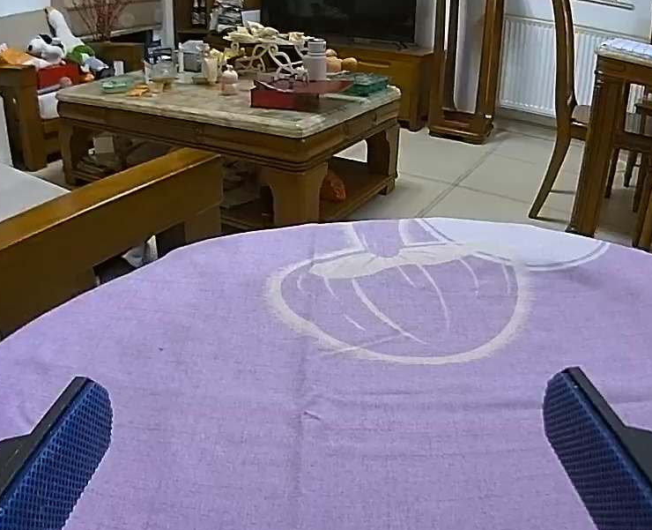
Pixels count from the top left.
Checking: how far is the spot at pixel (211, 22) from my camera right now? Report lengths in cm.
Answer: About 378.3 cm.
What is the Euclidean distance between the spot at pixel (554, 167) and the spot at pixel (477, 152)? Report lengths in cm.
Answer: About 88.5 cm.
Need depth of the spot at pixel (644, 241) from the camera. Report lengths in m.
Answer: About 1.753 m.
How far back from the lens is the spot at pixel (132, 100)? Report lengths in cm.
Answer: About 196.2 cm.
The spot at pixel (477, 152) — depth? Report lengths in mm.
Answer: About 2925 mm.
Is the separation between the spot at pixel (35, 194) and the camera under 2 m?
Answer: Yes.
